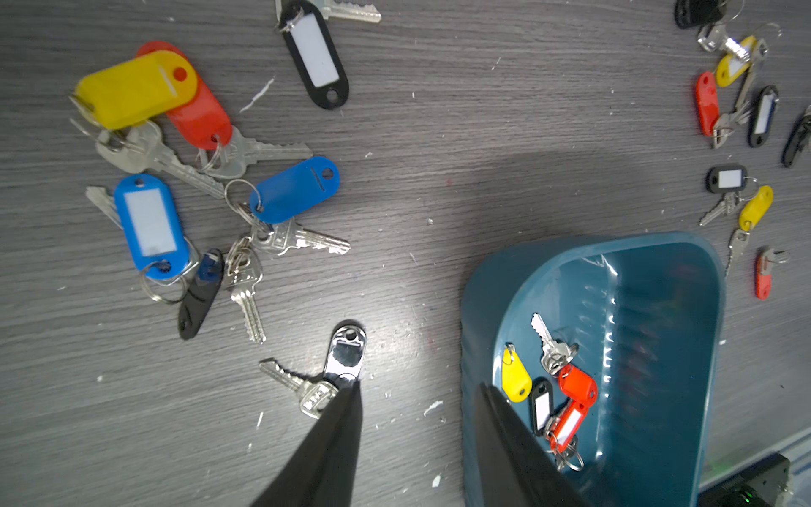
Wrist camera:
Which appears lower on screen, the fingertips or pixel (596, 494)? pixel (596, 494)
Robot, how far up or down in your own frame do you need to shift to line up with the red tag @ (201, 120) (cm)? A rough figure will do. 8 centimeters up
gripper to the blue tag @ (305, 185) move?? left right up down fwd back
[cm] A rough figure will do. 6 centimeters to the left, 5 centimeters up, 9 centimeters forward
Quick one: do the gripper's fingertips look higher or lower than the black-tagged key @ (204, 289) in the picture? lower
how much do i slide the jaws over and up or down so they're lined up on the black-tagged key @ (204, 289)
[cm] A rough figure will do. 10 centimeters to the left, 1 centimeter up
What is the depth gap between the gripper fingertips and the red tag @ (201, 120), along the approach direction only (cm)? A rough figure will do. 8 centimeters
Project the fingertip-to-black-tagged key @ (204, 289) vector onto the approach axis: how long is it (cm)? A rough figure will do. 5 centimeters
